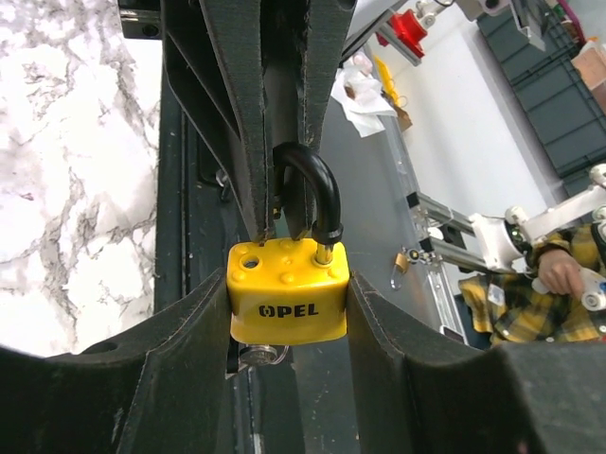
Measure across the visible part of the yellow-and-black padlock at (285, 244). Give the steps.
Real size ≈ 3.9 cm
Edges: (238, 244), (342, 244)
Apparent size = 342 - 238 = 104 px
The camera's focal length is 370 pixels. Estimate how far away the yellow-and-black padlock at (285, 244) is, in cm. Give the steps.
Distance = focal length · real size / apparent size = 370 · 3.9 / 104 = 13.9 cm
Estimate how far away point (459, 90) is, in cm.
258.9
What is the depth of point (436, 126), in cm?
266.7
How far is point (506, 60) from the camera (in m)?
2.28
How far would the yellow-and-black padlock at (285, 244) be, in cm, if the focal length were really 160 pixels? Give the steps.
Distance = focal length · real size / apparent size = 160 · 3.9 / 104 = 6.0 cm
